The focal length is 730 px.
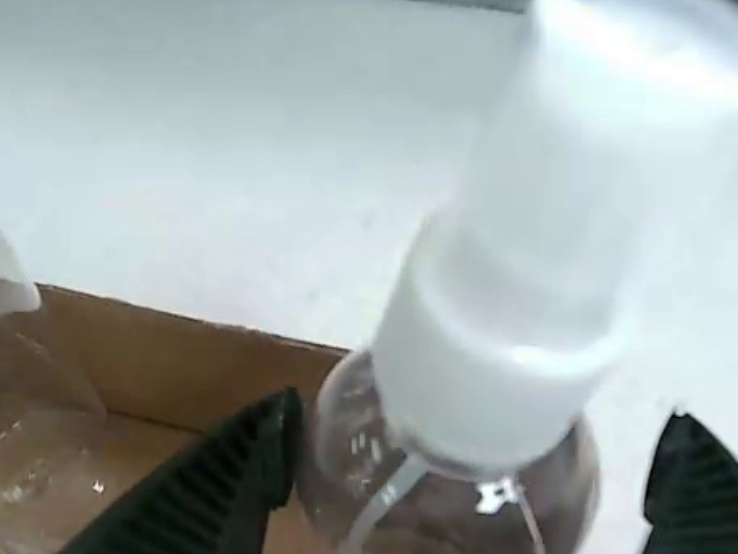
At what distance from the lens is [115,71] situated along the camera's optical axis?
0.318 meters

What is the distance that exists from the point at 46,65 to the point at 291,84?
0.348ft

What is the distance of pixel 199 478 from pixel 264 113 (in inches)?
9.02

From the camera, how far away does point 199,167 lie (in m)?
0.291

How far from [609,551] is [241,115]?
21.6cm

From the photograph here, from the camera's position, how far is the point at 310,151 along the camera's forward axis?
0.982 ft

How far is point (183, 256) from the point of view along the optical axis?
266mm

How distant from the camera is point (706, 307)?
0.259m

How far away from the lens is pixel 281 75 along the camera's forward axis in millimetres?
325

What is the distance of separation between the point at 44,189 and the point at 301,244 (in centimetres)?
10.3

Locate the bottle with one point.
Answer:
(465, 524)

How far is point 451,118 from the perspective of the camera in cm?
31.8

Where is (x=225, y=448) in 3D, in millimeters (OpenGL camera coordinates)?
(-22, -26, -111)

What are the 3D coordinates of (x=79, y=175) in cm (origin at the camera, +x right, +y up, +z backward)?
(-11.3, 4.0, -28.5)

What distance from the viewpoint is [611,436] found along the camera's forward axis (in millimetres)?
231
